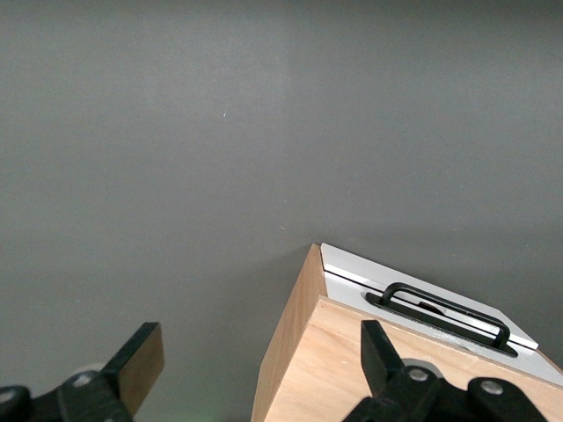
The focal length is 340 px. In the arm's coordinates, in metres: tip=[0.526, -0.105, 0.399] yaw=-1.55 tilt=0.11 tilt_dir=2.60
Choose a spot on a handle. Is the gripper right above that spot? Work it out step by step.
Handle: pixel (503, 336)
Where the gripper would land: (292, 208)
Error right in the image ≈ 0.267 m
Error up in the image ≈ -0.139 m
Image right, in the arm's axes = (cos(yaw), sin(yaw)) = (cos(-1.55), sin(-1.55)) = (0.021, -1.000)
Image up, in the arm's axes = (-sin(yaw), cos(yaw)) = (1.000, 0.021)
Move = error right × image right + error up × image up = 0.267 × (0.021, -1.000) + (-0.139) × (1.000, 0.021) = (-0.133, -0.270) m
New position = tip + move = (0.526, -0.105) + (-0.133, -0.270) = (0.393, -0.375) m
Distance to move = √((-0.133)² + (-0.270)²) = 0.301 m
Lined up (within 0.02 m)? 0.301 ≥ 0.02, so no
